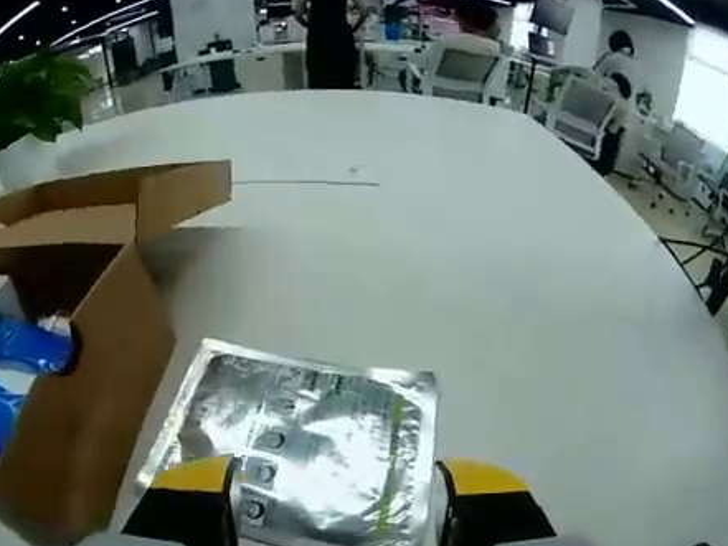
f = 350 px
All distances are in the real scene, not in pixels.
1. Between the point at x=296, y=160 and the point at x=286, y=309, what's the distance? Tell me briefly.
Estimated: 11.1 inches.
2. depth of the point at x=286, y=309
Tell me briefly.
It's roughly 9.8 inches from the lens.
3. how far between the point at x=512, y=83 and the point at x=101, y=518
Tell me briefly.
It comes to 166.7 inches.
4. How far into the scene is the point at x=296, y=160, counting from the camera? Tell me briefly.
It's roughly 18.1 inches from the lens.
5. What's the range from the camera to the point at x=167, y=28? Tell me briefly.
The depth is 137.1 inches.
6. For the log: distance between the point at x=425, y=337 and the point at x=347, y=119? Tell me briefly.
20.5 inches or so.
